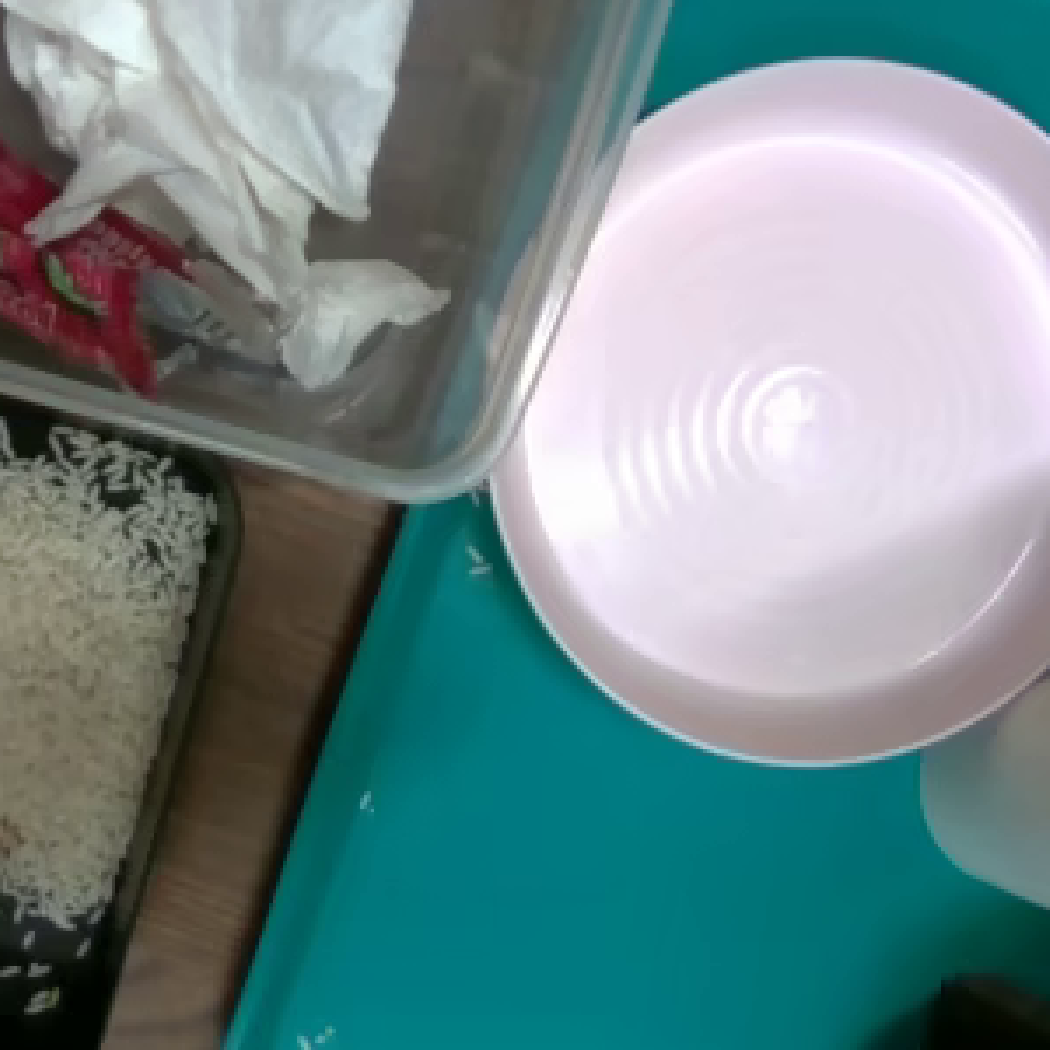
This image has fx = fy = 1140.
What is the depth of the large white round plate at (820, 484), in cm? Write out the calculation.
Physical size ~ 19.0 cm
Edge pixels: (715, 751), (983, 93)
Apparent size = sqrt((983 - 715)**2 + (751 - 93)**2) = 710 px
Depth = focal length * physical size / apparent size = 1140 * 19.0 / 710 = 30.5 cm
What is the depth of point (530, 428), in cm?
30.9
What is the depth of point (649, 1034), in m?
0.343
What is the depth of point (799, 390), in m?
0.318
